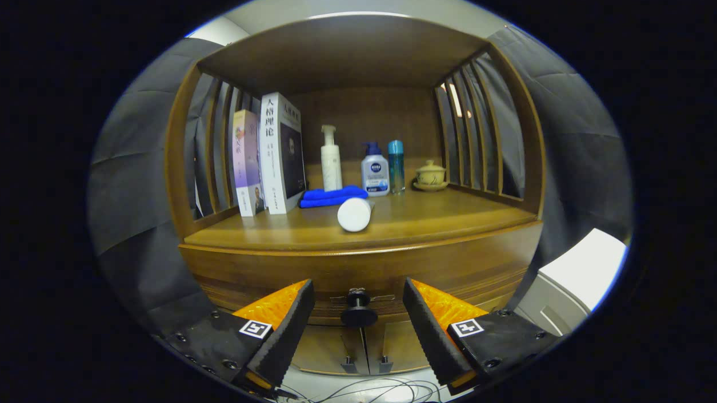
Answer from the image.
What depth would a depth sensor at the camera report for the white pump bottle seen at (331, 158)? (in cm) approx. 40.1 centimeters
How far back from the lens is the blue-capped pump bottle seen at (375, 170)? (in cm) approx. 40.1 centimeters
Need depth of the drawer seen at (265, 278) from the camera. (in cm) approx. 18.2 centimeters
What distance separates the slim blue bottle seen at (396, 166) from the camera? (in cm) approx. 41.8 centimeters
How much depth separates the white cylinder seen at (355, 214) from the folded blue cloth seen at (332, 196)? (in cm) approx. 15.8 centimeters
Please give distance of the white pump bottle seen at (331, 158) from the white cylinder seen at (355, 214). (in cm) approx. 24.1 centimeters
